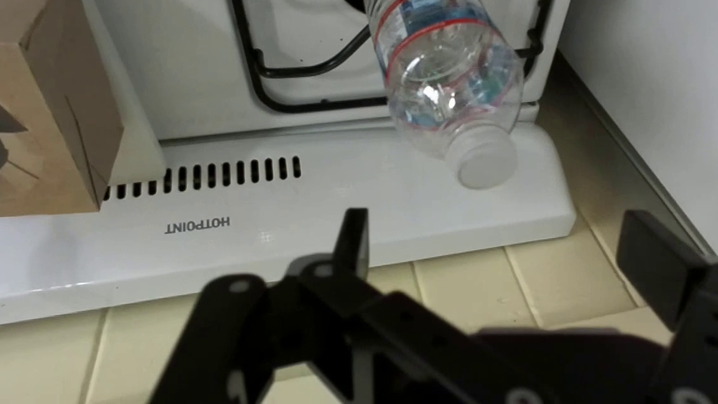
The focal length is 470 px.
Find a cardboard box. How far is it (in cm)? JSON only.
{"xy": [58, 121], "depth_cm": 22.0}
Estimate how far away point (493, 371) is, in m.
0.07
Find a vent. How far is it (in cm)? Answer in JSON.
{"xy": [213, 175], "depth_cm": 37.2}
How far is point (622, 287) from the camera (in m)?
0.38
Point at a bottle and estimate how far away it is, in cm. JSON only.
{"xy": [450, 65], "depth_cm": 21.1}
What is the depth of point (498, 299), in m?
0.38
